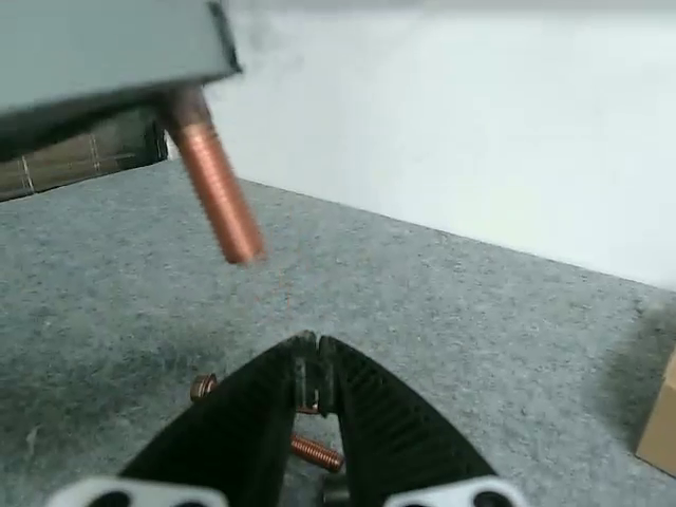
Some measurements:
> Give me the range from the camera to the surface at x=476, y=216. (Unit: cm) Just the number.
47
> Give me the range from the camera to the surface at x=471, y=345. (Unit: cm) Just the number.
33
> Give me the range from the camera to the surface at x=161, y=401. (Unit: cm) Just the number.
28
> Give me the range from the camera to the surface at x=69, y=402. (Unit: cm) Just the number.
27
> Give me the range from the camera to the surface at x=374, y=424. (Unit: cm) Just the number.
10
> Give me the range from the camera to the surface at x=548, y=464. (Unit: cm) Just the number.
24
